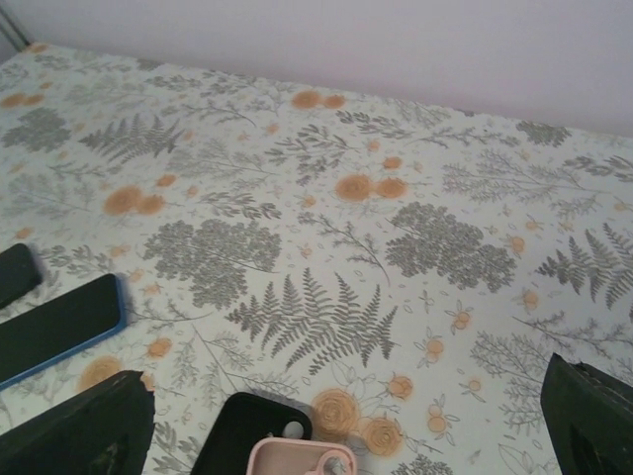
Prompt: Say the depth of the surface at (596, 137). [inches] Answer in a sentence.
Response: In camera coordinates, the surface at (596, 137) has a depth of 17.6in.

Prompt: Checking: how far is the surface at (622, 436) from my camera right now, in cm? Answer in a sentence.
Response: The range from the camera to the surface at (622, 436) is 6.9cm.

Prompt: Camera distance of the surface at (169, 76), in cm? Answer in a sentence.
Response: The range from the camera to the surface at (169, 76) is 68.0cm.

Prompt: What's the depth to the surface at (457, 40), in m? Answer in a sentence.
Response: The range from the camera to the surface at (457, 40) is 0.455m.

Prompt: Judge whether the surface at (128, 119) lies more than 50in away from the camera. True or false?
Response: false

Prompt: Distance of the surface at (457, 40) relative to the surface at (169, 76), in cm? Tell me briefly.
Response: Straight-line distance, the surface at (169, 76) to the surface at (457, 40): 44.5cm.

